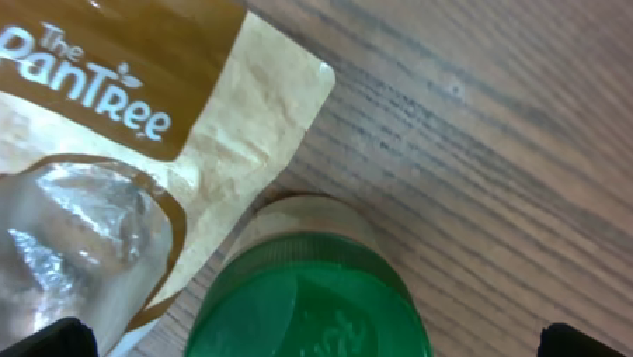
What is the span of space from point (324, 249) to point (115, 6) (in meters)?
0.10

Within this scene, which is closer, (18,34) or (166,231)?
(18,34)

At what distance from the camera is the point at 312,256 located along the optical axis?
115 mm

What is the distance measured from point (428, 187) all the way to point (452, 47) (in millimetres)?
59

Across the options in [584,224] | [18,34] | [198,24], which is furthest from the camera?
[584,224]

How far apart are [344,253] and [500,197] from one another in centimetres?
10.6

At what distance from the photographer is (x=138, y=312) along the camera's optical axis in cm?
18.8

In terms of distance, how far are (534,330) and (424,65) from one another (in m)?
0.13

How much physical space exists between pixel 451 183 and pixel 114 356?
160 mm

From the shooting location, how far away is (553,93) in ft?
0.62

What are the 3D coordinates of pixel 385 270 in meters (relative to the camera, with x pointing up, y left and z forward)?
(-0.025, -0.019, 0.123)

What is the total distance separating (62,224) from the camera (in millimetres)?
158

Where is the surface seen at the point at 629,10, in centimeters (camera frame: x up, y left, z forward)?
(7.0, -13.1, 18.5)

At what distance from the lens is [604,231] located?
0.20m

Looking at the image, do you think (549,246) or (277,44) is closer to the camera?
(277,44)

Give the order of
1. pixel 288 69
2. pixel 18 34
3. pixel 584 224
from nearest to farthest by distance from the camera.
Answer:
pixel 18 34, pixel 288 69, pixel 584 224

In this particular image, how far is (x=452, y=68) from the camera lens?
18.7cm

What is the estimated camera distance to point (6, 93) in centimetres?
13.4

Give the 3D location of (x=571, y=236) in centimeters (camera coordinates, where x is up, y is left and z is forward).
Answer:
(-2.6, -11.4, 19.9)

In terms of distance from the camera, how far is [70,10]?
0.462 feet

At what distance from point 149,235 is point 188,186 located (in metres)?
0.03

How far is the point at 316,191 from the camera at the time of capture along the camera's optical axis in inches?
7.62

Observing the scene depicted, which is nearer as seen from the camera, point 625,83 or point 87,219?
point 87,219
